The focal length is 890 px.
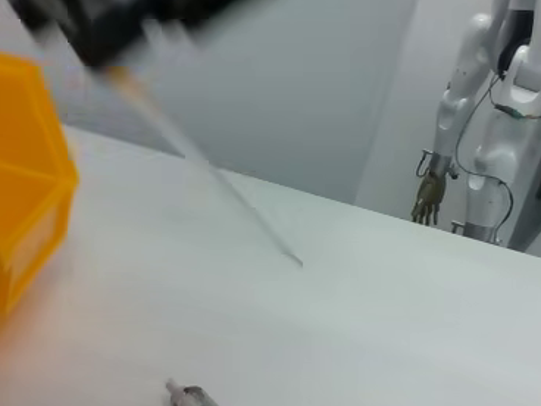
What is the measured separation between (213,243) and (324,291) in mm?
91

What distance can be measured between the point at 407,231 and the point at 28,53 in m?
0.403

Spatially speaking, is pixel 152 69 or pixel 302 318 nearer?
pixel 302 318

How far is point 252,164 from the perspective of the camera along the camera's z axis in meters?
0.913

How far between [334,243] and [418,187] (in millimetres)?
2091

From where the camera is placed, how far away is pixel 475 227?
196.5cm

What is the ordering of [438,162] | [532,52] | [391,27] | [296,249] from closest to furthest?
1. [296,249]
2. [391,27]
3. [532,52]
4. [438,162]

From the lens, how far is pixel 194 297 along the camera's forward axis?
55.3cm

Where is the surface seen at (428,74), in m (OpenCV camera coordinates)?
(0.472, -0.385, 2.718)

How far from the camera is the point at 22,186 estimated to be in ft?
1.665

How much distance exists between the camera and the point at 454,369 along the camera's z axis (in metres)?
0.550

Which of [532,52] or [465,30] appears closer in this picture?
[532,52]

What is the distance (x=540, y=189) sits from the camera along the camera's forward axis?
203.9cm

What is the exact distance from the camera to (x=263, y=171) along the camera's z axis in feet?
3.005

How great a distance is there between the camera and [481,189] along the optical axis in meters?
1.929

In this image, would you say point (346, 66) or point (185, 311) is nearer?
point (185, 311)

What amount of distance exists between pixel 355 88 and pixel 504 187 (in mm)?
1105

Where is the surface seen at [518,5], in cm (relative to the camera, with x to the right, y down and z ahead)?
(56.0, -44.8, 207.7)

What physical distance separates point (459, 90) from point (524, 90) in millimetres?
580

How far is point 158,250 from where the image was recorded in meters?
0.611

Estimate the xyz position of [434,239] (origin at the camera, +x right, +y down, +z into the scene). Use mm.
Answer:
(143, 32, 788)

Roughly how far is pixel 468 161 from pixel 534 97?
489mm

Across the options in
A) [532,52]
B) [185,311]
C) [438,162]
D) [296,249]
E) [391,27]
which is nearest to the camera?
[185,311]
